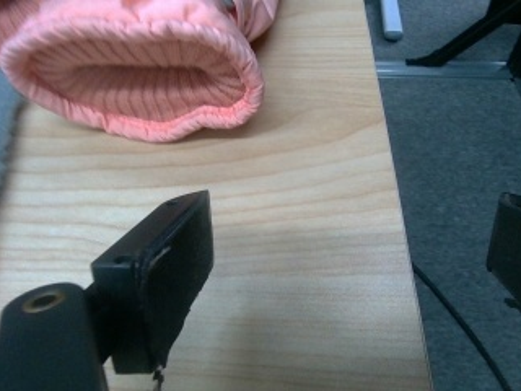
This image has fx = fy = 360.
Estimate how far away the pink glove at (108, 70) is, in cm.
13.4
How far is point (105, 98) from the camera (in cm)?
15.0
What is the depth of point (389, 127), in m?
1.051
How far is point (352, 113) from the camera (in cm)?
16.9
